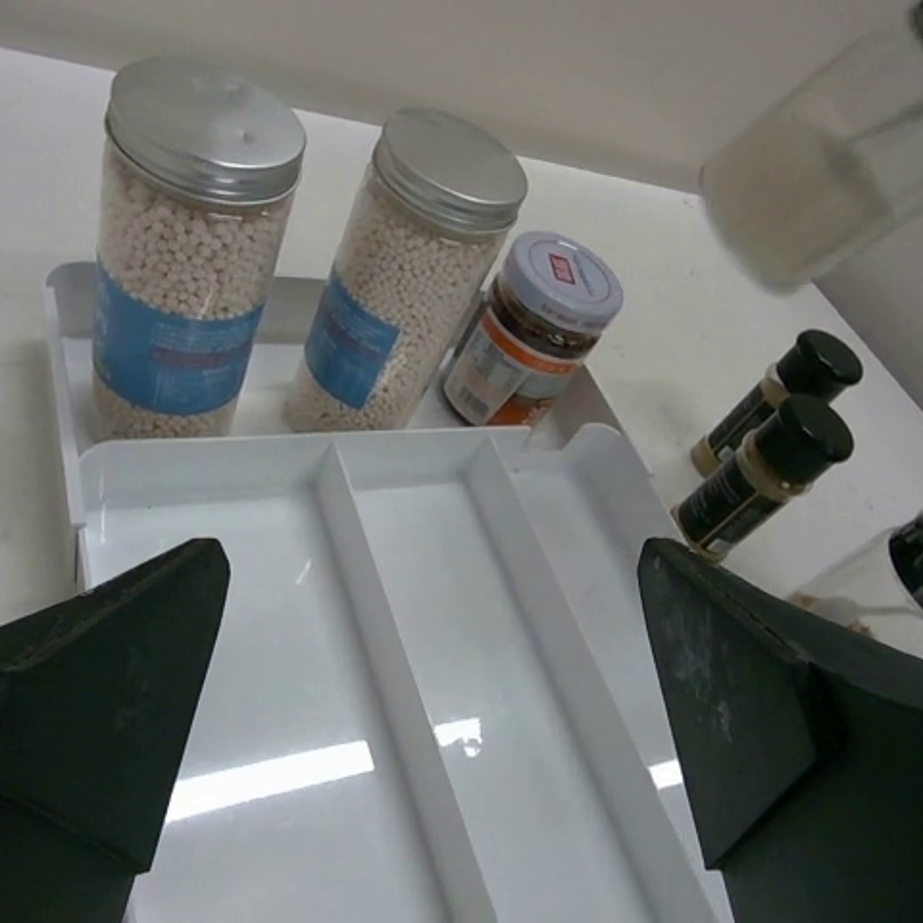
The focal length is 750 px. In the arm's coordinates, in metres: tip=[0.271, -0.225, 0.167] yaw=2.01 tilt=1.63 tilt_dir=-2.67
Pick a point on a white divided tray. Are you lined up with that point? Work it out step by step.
White divided tray: at (431, 739)
Where the gripper would land if lowered vertically: (259, 808)
Error right in the picture ≈ 0.051 m
Error up in the picture ≈ 0.024 m
Picture right, in the arm's axes = (cos(yaw), sin(yaw)) = (cos(2.01), sin(2.01)) = (-0.425, 0.905)
Picture up, in the arm's axes = (-sin(yaw), cos(yaw)) = (-0.905, -0.425)
Move = error right * picture right + error up * picture up = 0.051 * (-0.425, 0.905) + 0.024 * (-0.905, -0.425) = (-0.043, 0.036) m
Goal = tip + move = (0.271, -0.225) + (-0.043, 0.036) = (0.228, -0.189) m
Length of the move = sqrt((-0.043)^2 + 0.036^2) = 0.056 m
Lined up (within 0.02 m)? 0.056 >= 0.02, so no
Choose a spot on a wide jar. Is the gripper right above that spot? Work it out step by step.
Wide jar: at (554, 297)
Where the gripper would land if lowered vertically: (259, 808)
Error right in the picture ≈ 0.075 m
Error up in the picture ≈ 0.204 m
Picture right, in the arm's axes = (cos(yaw), sin(yaw)) = (cos(2.01), sin(2.01)) = (-0.425, 0.905)
Picture up, in the arm's axes = (-sin(yaw), cos(yaw)) = (-0.905, -0.425)
Move = error right * picture right + error up * picture up = 0.075 * (-0.425, 0.905) + 0.204 * (-0.905, -0.425) = (-0.216, -0.019) m
Goal = tip + move = (0.271, -0.225) + (-0.216, -0.019) = (0.055, -0.244) m
Length of the move = sqrt((-0.216)^2 + (-0.019)^2) = 0.217 m
Lined up (within 0.02 m)? 0.217 >= 0.02, so no
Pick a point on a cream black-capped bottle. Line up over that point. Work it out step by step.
Cream black-capped bottle: at (820, 366)
Where the gripper would land if lowered vertically: (259, 808)
Error right in the picture ≈ 0.236 m
Error up in the picture ≈ 0.228 m
Picture right, in the arm's axes = (cos(yaw), sin(yaw)) = (cos(2.01), sin(2.01)) = (-0.425, 0.905)
Picture up, in the arm's axes = (-sin(yaw), cos(yaw)) = (-0.905, -0.425)
Move = error right * picture right + error up * picture up = 0.236 * (-0.425, 0.905) + 0.228 * (-0.905, -0.425) = (-0.307, 0.117) m
Goal = tip + move = (0.271, -0.225) + (-0.307, 0.117) = (-0.036, -0.108) m
Length of the move = sqrt((-0.307)^2 + 0.117^2) = 0.329 m
Lined up before moving (within 0.02 m)? 0.329 >= 0.02, so no
